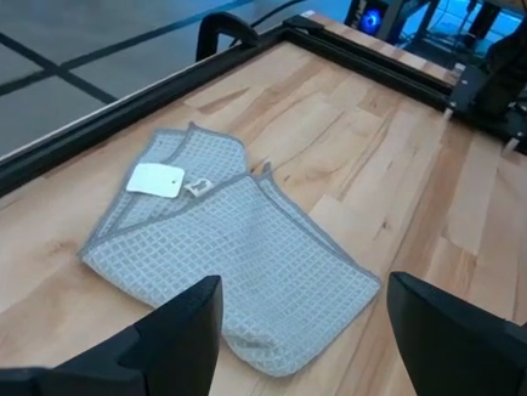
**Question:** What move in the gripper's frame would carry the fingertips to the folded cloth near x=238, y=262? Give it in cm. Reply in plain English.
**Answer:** It's 3.4 centimeters to the left, 8.6 centimeters down and 19.7 centimeters forward in the gripper's frame.

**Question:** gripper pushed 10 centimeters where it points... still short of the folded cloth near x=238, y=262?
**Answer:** yes

